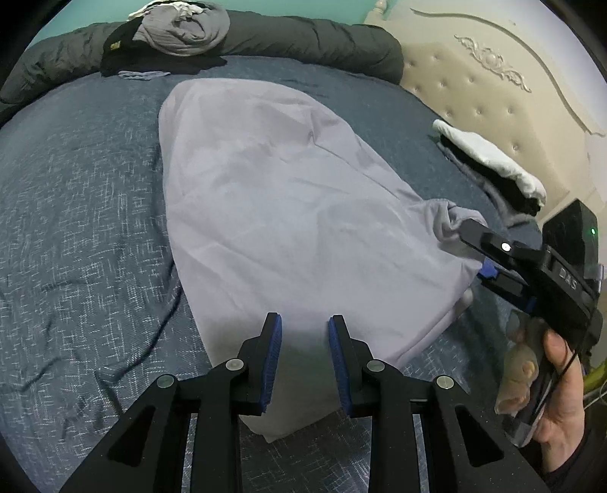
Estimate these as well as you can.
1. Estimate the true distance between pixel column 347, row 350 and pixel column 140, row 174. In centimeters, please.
25.1
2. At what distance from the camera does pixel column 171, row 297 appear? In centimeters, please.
15.3
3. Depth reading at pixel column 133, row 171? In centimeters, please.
18.9
